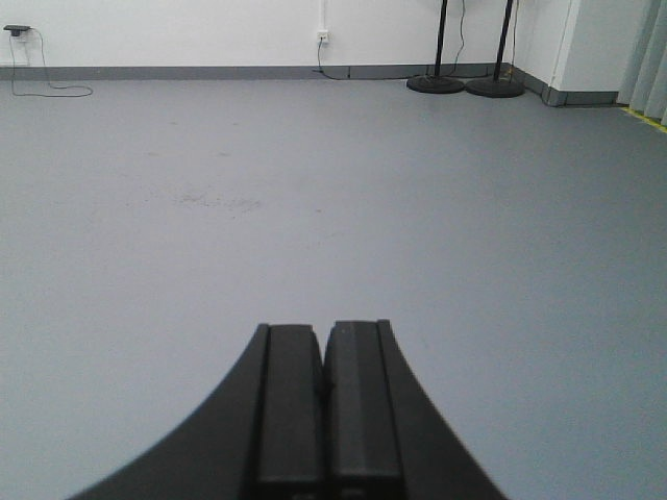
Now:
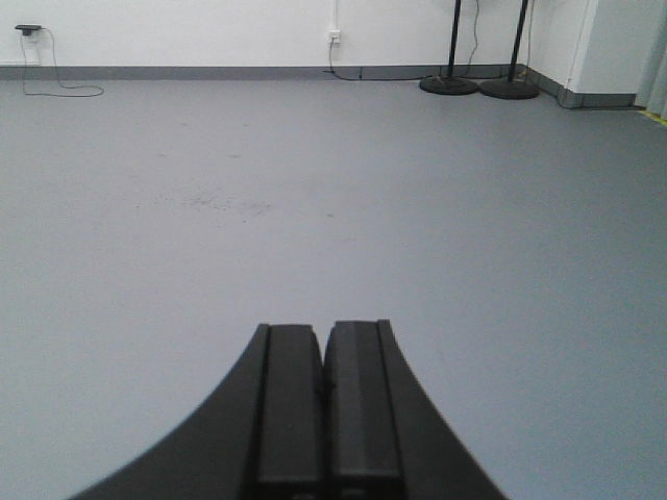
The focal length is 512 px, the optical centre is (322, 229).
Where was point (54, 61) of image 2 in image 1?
[43, 62]
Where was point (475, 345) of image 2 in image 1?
[460, 334]
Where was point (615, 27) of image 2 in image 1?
[597, 26]
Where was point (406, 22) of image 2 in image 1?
[394, 22]
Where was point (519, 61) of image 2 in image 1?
[504, 60]
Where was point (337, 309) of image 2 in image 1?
[328, 304]
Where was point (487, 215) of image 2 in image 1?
[472, 210]
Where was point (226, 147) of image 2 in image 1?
[216, 146]
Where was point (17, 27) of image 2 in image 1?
[6, 28]
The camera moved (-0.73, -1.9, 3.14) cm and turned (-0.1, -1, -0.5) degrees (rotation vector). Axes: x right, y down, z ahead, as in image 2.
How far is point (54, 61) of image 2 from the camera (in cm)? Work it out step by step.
In image 1: (43, 62)
Lens distortion: small
Without the rotation = (43, 62) rotated by (0.1, 1, 0.5) degrees = (56, 60)
Disparity in x = 56 - 54 = 2 px, too small to triangulate
Depth by eye ≈ 354.1 cm
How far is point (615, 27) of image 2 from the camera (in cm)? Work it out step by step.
In image 1: (597, 26)
Lens distortion: small
Without the rotation = (597, 26) rotated by (0.1, 1, 0.5) degrees = (611, 25)
Disparity in x = 611 - 615 = -4 px, too small to triangulate
Depth by eye ≈ 287.3 cm
